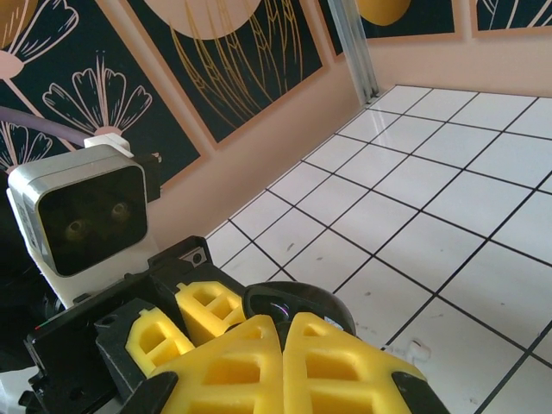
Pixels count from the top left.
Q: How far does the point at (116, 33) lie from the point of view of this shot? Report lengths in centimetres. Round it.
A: 55 centimetres
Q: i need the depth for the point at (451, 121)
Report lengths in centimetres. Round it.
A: 61 centimetres
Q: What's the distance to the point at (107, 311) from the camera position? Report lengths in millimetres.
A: 152 millimetres
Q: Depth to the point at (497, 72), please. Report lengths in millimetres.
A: 591 millimetres
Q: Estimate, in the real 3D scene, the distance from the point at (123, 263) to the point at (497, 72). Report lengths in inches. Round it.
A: 27 inches
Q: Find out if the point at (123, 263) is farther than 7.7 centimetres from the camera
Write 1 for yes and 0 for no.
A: 1
